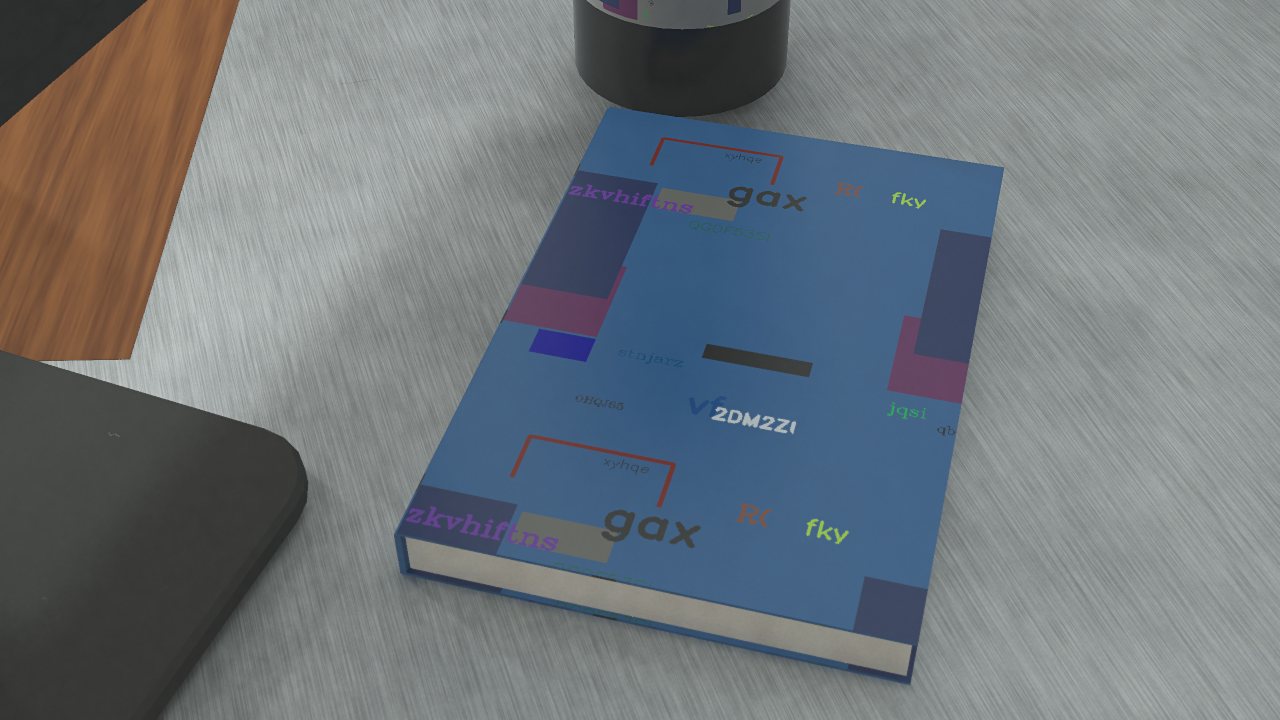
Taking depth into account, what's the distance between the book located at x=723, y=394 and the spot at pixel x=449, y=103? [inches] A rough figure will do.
about 8in
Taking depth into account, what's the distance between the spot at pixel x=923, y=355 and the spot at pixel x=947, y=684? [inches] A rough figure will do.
about 4in
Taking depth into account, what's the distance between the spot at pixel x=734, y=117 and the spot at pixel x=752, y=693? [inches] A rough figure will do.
about 11in
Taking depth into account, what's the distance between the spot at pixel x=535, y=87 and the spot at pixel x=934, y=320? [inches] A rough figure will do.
about 8in
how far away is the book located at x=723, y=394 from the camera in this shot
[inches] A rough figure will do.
about 19in
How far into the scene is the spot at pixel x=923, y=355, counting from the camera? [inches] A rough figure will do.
about 20in
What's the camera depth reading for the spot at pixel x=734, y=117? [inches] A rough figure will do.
about 25in
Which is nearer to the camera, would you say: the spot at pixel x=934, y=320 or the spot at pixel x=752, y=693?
the spot at pixel x=752, y=693
